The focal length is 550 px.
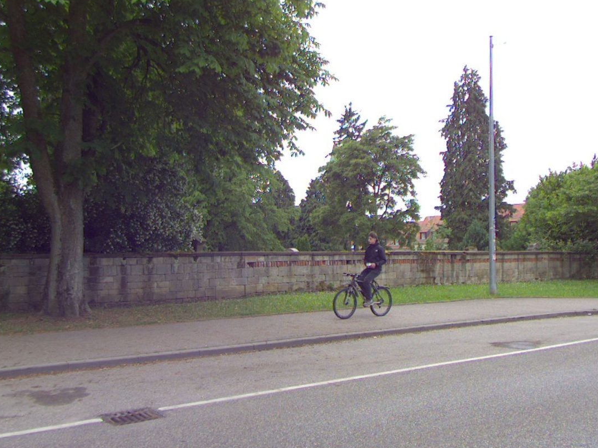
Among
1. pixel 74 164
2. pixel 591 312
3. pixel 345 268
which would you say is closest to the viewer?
pixel 74 164

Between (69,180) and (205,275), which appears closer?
(69,180)

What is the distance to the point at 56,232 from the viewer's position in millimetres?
11466

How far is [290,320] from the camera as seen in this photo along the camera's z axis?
11326 millimetres

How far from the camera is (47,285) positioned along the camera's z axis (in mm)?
11387

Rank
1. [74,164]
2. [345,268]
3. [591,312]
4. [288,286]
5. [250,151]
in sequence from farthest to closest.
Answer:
[345,268] → [288,286] → [591,312] → [250,151] → [74,164]

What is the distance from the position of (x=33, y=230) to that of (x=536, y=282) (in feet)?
58.4

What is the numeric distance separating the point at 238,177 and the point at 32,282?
977 inches

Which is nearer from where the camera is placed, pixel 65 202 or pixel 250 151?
pixel 65 202

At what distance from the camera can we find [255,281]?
16371 mm

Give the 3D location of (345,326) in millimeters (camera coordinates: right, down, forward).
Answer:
(885, 1895, 10565)

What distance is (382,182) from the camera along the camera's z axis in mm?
61288

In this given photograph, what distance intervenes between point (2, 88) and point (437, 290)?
14.1 metres

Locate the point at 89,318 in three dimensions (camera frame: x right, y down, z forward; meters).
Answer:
(-4.29, 1.86, 10.91)

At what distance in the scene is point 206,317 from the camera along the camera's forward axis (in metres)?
11.3

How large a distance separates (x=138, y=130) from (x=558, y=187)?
1996cm

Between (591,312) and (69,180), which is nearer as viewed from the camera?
(69,180)

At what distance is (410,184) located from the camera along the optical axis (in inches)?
2203

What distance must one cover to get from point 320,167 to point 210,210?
1964cm

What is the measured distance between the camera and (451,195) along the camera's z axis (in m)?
56.0

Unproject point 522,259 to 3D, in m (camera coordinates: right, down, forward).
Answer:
(10.05, 1.55, 25.36)

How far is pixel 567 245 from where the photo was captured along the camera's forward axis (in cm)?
2899

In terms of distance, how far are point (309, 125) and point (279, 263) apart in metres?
4.75
